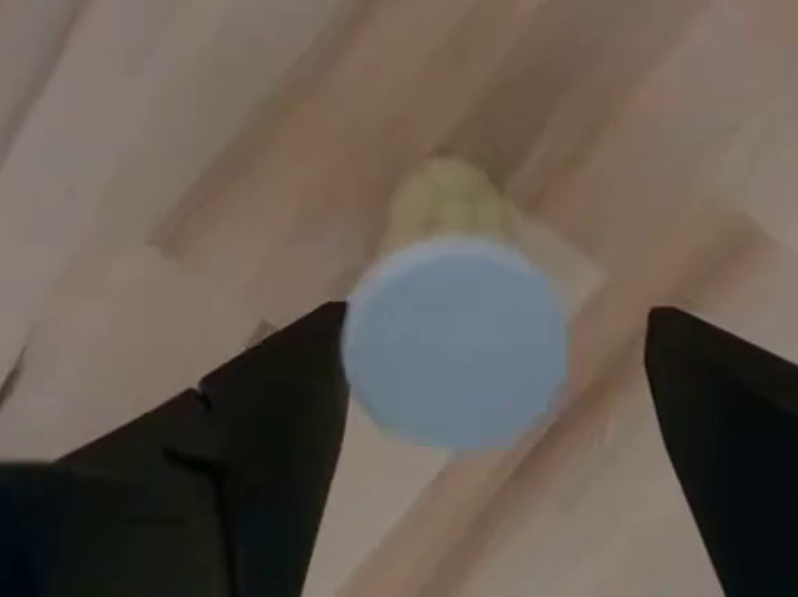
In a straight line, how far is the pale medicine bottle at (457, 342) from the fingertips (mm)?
34 millimetres

